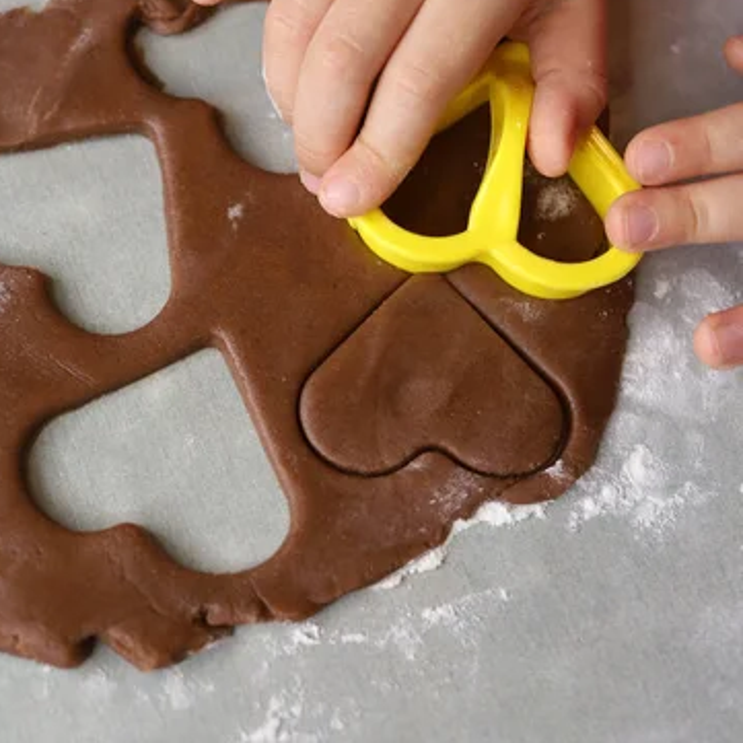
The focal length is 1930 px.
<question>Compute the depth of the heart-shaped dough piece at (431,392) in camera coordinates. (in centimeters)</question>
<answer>Close to 42.3cm.</answer>
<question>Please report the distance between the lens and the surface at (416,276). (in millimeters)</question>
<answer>432mm from the camera.</answer>
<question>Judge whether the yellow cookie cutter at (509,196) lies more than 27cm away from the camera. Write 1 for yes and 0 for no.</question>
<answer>1</answer>
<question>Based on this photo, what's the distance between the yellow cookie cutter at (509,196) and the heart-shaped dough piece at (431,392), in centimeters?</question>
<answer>Roughly 4.6cm in a straight line.</answer>
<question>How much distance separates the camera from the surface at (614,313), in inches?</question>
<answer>Around 17.1in.</answer>
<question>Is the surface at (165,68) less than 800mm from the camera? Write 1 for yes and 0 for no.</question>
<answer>1</answer>
